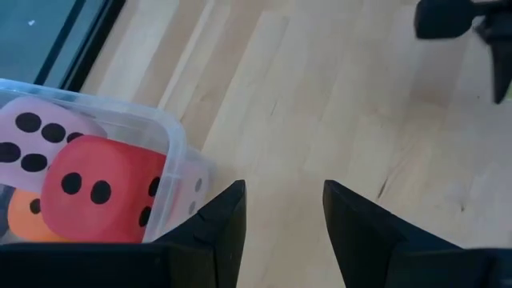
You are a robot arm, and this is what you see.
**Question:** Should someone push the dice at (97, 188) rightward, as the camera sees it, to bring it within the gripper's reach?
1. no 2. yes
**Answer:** 2

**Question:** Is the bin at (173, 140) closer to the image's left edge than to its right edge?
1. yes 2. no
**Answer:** 1

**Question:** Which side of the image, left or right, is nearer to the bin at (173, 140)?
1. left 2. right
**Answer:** 1

